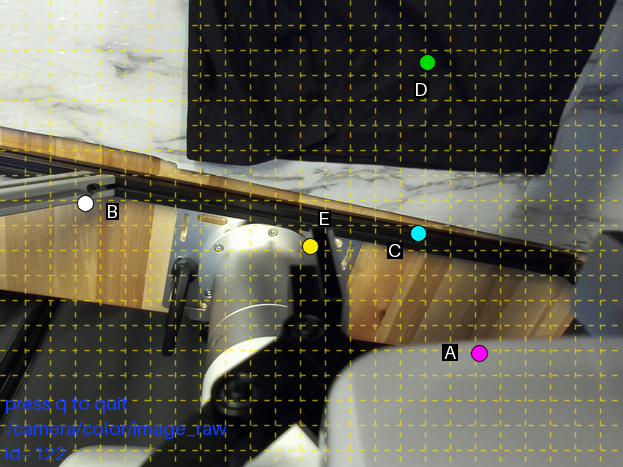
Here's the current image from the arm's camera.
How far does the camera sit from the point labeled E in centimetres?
44.3 centimetres.
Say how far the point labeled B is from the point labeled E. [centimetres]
21.8 centimetres.
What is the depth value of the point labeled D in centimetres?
38.9 centimetres.
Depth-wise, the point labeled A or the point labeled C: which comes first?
The point labeled A.
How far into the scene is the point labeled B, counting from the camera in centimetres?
41.2 centimetres.
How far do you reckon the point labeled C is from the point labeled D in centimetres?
16.2 centimetres.
